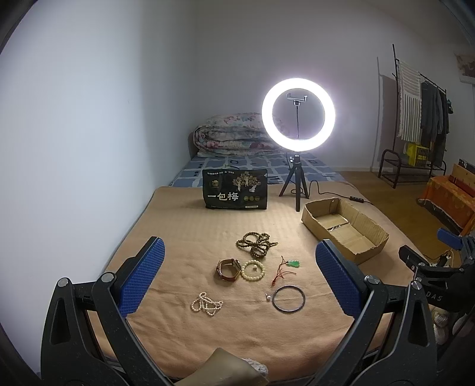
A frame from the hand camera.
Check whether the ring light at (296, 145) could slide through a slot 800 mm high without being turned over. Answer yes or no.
Yes.
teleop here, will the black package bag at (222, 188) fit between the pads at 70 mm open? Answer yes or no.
No.
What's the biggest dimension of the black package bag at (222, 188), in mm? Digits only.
237
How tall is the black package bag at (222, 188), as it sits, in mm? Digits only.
134
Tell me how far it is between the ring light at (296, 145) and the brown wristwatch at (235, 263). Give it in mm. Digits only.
448
